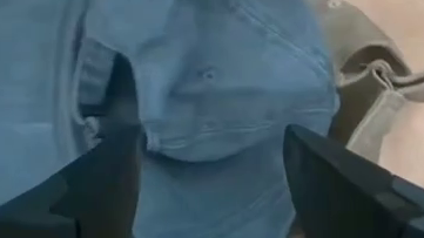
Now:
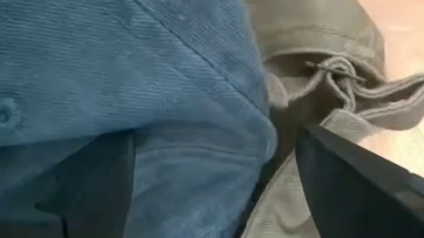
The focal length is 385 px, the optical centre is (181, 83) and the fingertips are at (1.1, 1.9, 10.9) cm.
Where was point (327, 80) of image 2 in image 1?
[372, 73]
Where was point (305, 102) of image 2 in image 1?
[361, 85]
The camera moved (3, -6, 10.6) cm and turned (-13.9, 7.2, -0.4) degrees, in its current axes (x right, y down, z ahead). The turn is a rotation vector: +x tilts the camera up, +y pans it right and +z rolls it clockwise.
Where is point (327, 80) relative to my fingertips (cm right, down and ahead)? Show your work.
Match in image 1: (372, 73)
Lens distortion: small
With the camera's turn undone = (372, 73) rotated by (13.9, -7.2, 0.4) degrees = (321, -19)
Disparity in y = -19 − 80 = -99 px
Pixels from centre = -19 − 83 = -102 px
Depth = (focal length × move down − pixels from centre × move ahead) ÷ disparity = (385 × (-6) − (-102) × 10.6) ÷ (-99) = (-2310 − (-1081.2)) ÷ (-99) = -1228.8 ÷ (-99) = 12.4 cm
Right of the camera = (x − centre x) × depth ÷ focal length = (327 − 181) × 12.4 ÷ 385 = 4.7 cm
Down from the camera = (y − centre y) × depth ÷ focal length = (80 − 83) × 12.4 ÷ 385 = -0.1 cm
From the fingertips = (right, down, depth) − fingertips = (4.7, -0.1, 12.4) − (1.1, 1.9, 10.9) = (3.6, -2.0, 1.5) cm
Would closing now pinch that exact spot? no
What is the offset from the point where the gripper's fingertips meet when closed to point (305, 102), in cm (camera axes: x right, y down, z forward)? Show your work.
Match in image 1: (361, 85)
Lens distortion: small
With the camera's turn undone = (361, 85) rotated by (13.9, -7.2, 0.4) degrees = (309, -7)
Disparity in y = -7 − 102 = -109 px
Pixels from centre = -7 − 83 = -90 px
Depth = (focal length × move down − pixels from centre × move ahead) ÷ disparity = (385 × (-6) − (-90) × 10.6) ÷ (-109) = (-2310 − (-954)) ÷ (-109) = -1356 ÷ (-109) = 12.4 cm
Right of the camera = (x − centre x) × depth ÷ focal length = (305 − 181) × 12.4 ÷ 385 = 4.0 cm
Down from the camera = (y − centre y) × depth ÷ focal length = (102 − 83) × 12.4 ÷ 385 = 0.6 cm
From the fingertips = (right, down, depth) − fingertips = (4.0, 0.6, 12.4) − (1.1, 1.9, 10.9) = (2.9, -1.3, 1.5) cm
Would closing now pinch that exact spot? no
